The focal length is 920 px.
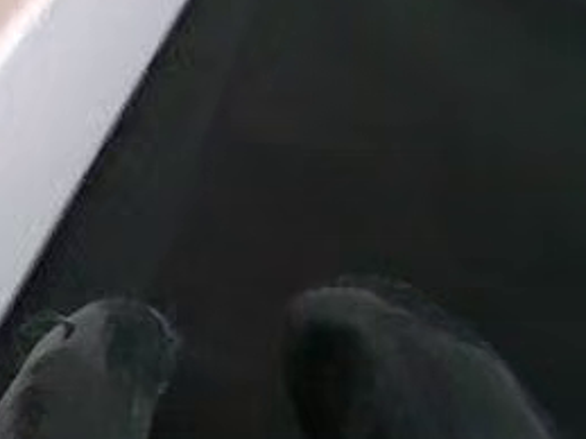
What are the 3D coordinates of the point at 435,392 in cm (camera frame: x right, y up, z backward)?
(1.1, -1.3, -7.1)

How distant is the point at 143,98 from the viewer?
15.1 cm

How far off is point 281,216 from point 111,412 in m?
0.086

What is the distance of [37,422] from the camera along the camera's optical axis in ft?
0.214

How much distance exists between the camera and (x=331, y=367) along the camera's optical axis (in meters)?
0.080

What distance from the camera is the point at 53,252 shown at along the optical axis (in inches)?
4.86

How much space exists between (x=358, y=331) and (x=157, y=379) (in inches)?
0.71

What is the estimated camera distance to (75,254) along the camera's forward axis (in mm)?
125

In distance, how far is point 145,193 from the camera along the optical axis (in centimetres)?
13.7

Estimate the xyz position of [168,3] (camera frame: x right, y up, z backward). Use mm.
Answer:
(-22, 38, -161)

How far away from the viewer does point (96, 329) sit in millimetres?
77

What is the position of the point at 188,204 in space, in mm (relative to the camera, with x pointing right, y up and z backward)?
(-16, 2, -142)

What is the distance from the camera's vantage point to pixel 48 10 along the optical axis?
0.370ft

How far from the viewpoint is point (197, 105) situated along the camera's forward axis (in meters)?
0.154

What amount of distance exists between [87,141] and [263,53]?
5.6cm
